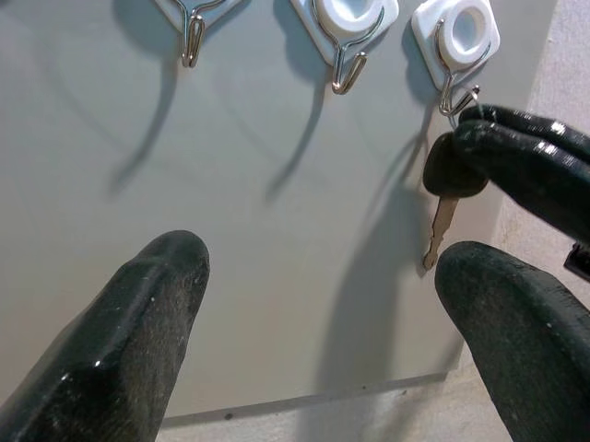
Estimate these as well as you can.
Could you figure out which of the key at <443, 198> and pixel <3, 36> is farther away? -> key at <443, 198>
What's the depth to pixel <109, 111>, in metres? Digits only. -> 0.135
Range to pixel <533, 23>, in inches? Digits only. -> 7.6
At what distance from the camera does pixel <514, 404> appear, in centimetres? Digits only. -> 7.3
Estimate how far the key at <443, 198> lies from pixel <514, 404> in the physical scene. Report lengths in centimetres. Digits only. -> 13.1
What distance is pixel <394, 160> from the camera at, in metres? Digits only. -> 0.186
